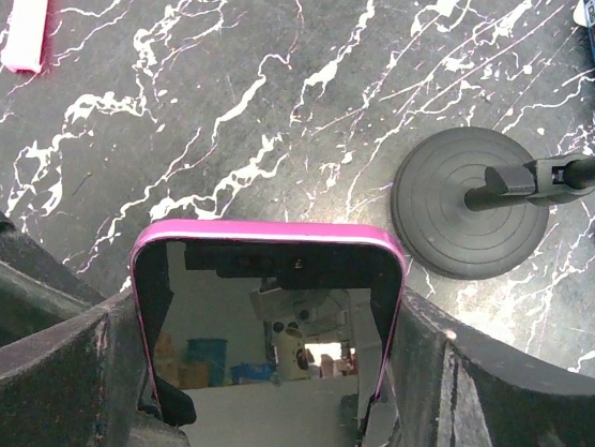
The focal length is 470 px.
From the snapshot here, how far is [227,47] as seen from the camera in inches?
14.57

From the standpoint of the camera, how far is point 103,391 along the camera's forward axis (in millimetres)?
103

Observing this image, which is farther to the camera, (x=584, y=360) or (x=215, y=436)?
(x=584, y=360)

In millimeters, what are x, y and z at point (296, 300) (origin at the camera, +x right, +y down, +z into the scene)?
(0, 20, 123)

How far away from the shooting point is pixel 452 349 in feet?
0.293

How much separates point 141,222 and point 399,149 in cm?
20.6

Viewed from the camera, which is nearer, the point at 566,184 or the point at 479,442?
the point at 479,442

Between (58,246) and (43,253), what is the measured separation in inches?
9.14

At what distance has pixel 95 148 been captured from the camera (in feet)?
1.201

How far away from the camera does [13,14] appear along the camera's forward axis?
371 millimetres

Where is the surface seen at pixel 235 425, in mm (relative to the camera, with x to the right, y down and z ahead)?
(-20, 65, 147)

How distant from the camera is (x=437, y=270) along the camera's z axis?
1.102 feet

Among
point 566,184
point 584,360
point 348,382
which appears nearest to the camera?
point 348,382

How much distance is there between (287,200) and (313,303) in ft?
0.769

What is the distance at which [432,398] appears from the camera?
99 millimetres

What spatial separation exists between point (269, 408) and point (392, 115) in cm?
26.9

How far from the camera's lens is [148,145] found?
364mm

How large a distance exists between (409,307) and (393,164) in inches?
9.69

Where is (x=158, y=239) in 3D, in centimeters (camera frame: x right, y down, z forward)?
(-3.4, 0.4, 11.2)

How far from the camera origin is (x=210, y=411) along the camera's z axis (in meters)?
0.143

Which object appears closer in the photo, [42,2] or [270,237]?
[270,237]

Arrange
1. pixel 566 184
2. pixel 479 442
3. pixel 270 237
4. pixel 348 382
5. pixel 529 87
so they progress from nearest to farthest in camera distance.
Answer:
pixel 479 442
pixel 270 237
pixel 348 382
pixel 566 184
pixel 529 87

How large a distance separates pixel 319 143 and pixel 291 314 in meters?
0.249
